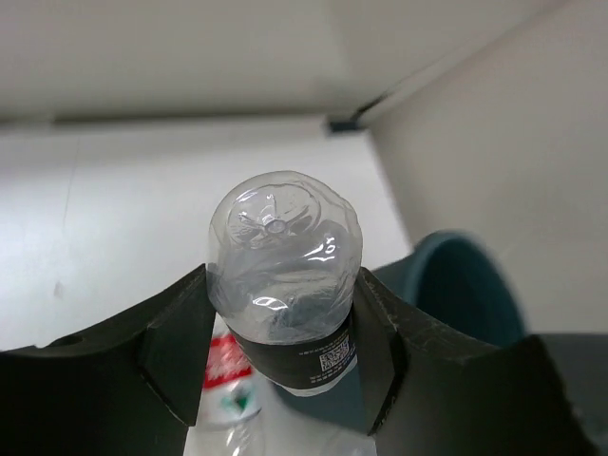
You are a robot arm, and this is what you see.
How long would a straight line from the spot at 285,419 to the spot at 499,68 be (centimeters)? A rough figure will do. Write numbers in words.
Sixty-four centimetres
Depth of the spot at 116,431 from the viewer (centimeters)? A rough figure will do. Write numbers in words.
Seven centimetres
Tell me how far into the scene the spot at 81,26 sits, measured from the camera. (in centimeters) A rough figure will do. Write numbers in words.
Thirty centimetres
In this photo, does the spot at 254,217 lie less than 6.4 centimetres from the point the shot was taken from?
Nope
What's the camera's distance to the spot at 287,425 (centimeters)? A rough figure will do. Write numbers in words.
Forty-seven centimetres
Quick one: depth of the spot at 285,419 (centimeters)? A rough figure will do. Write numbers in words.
Forty-seven centimetres
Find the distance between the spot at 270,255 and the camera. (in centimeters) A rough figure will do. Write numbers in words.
Twelve centimetres
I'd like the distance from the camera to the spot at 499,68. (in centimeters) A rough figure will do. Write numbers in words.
Sixty-two centimetres
